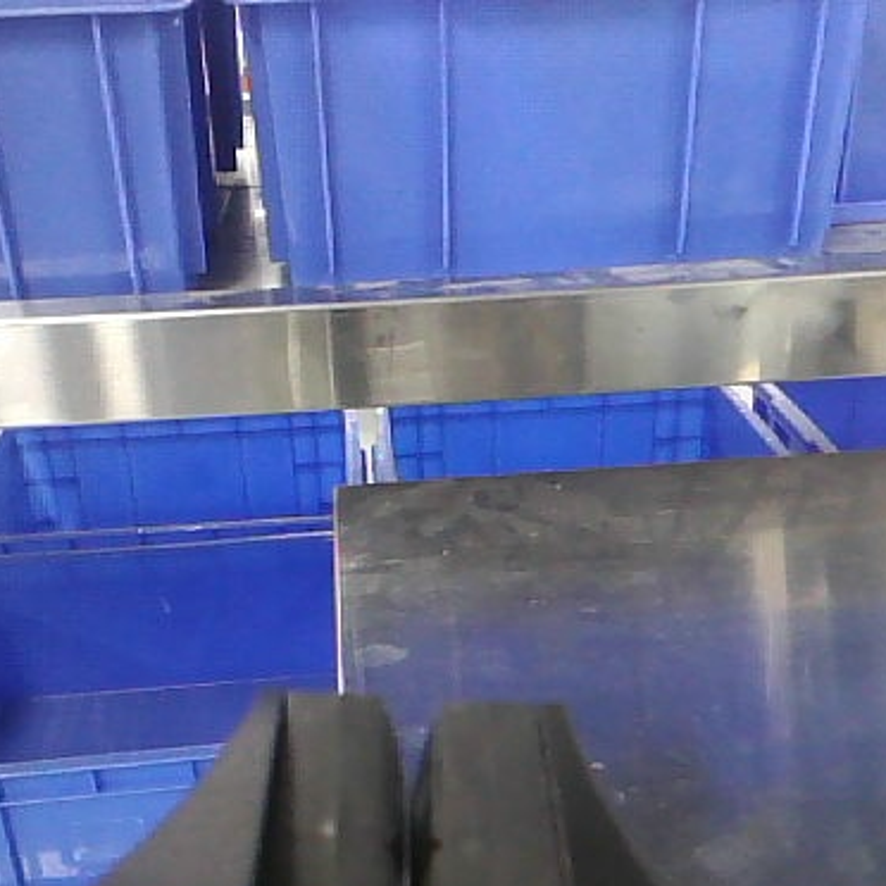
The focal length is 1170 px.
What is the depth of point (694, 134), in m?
0.63
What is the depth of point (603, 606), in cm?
52.0
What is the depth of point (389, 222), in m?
0.65
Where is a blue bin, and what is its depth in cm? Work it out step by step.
Location: (470, 136)
Edges: (260, 142), (841, 142)
Size in pixels = 841 - 260 = 581 px
True size ≈ 31.5 cm
Depth = focal length × true size / size in pixels = 1170 × 31.5 / 581 = 63.4 cm
